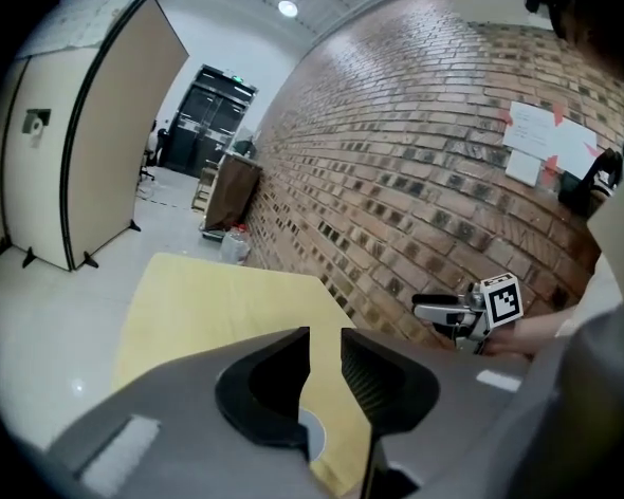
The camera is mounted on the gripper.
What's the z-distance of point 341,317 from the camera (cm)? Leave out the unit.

52.4

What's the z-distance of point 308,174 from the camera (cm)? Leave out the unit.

98.8

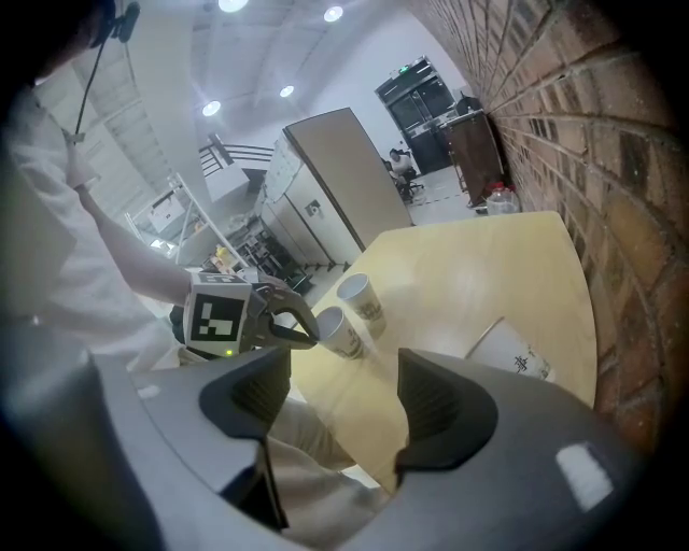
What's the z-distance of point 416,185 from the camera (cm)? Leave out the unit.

369.6

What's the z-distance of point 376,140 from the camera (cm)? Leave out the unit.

443.3

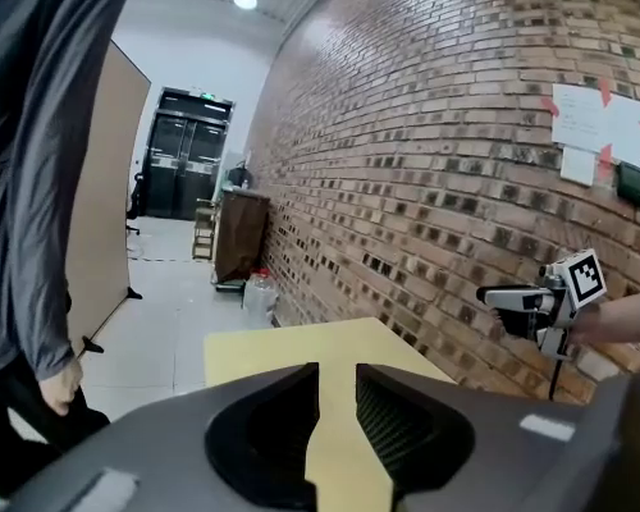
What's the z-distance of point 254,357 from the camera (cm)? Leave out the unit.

39.8

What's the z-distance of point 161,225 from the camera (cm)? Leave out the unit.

363.9

